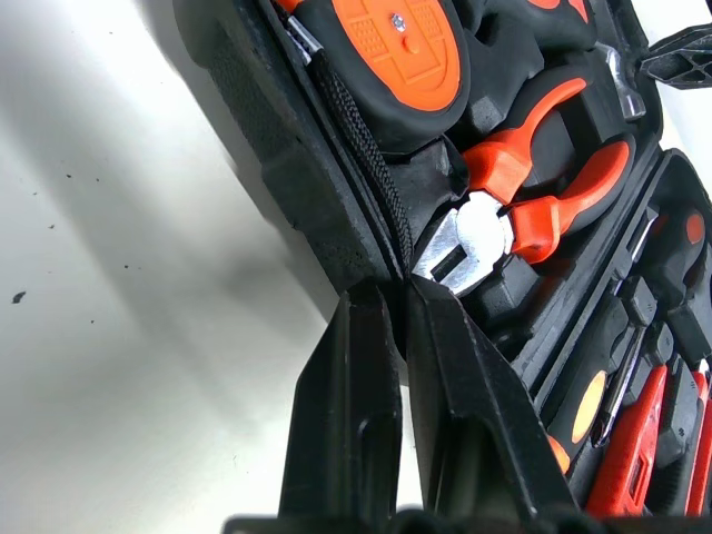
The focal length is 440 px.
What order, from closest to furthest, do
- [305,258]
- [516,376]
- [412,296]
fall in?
[516,376]
[412,296]
[305,258]

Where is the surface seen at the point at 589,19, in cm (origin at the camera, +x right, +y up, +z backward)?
(9.7, 10.5, -18.1)

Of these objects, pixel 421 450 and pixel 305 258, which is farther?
pixel 305 258

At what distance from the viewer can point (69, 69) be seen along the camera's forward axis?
0.090 metres

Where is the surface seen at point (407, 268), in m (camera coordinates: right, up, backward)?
(0.012, 0.000, -0.098)

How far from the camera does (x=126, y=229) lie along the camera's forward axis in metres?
0.094

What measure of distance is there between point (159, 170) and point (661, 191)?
0.777ft

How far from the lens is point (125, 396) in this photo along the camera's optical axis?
9.0 cm

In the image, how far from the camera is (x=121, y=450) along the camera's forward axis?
0.088 m

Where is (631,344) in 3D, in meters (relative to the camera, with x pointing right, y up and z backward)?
(0.114, -0.031, -0.180)

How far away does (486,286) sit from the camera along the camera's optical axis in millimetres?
131

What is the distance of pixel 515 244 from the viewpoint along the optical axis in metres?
0.134

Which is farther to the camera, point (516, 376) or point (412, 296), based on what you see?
point (412, 296)

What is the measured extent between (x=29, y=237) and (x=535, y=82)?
0.511 feet

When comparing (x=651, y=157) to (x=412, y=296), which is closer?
(x=412, y=296)

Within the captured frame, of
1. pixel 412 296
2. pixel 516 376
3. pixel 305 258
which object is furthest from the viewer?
pixel 305 258

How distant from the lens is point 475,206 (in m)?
0.127

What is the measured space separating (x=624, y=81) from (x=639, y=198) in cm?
5.6

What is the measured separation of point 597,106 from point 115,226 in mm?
186

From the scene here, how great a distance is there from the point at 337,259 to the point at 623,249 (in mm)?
140

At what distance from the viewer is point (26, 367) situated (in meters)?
0.081

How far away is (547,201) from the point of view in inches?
5.31

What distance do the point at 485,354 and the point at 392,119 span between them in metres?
0.059
